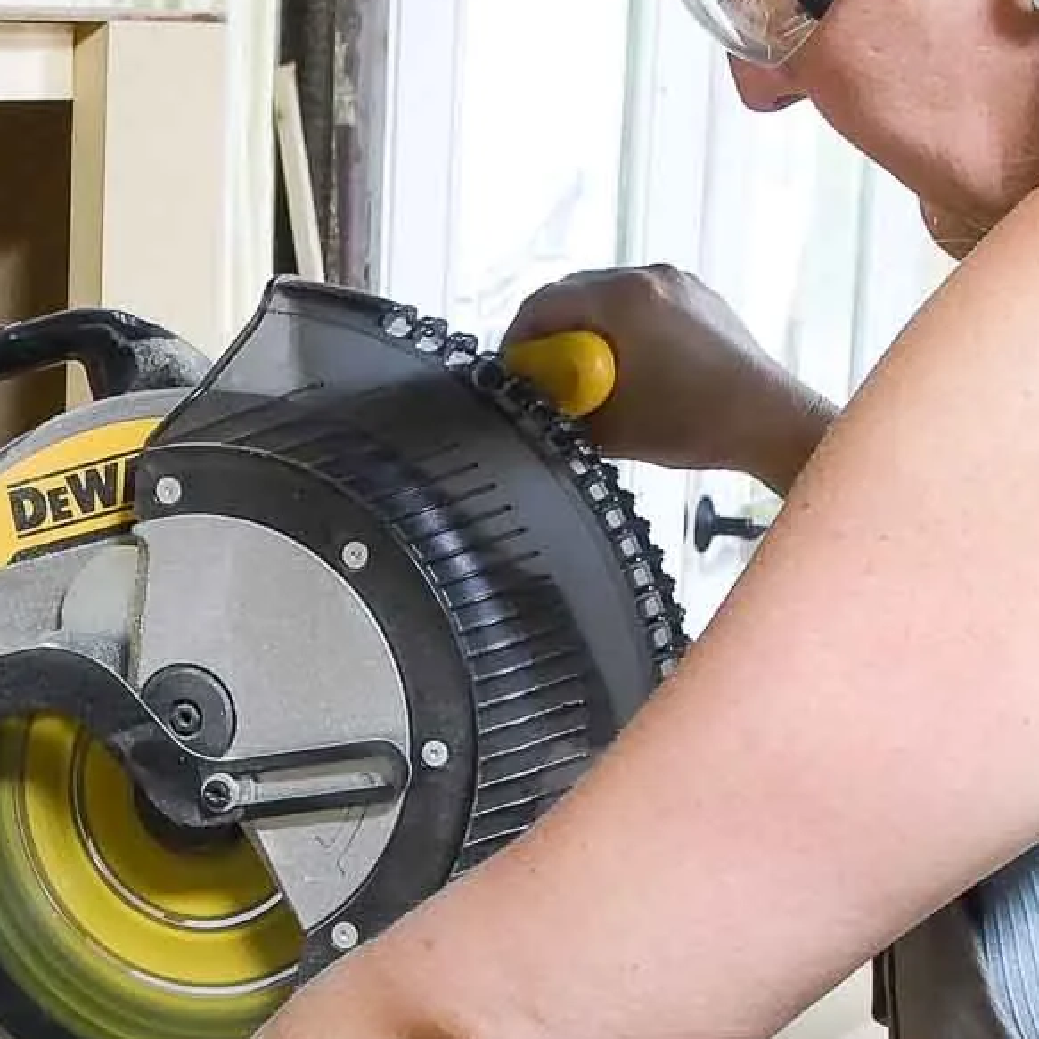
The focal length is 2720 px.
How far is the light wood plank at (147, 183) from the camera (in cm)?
151.2
